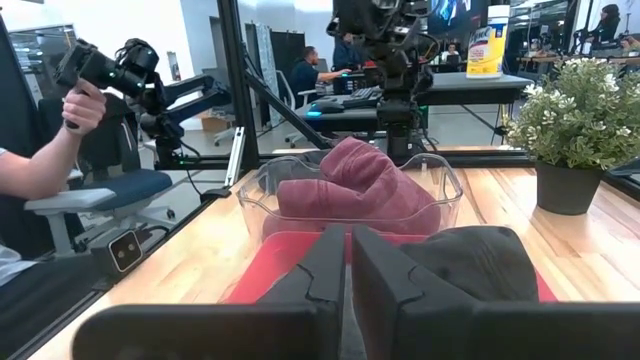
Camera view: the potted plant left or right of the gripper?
right
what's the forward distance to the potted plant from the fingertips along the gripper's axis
312 mm
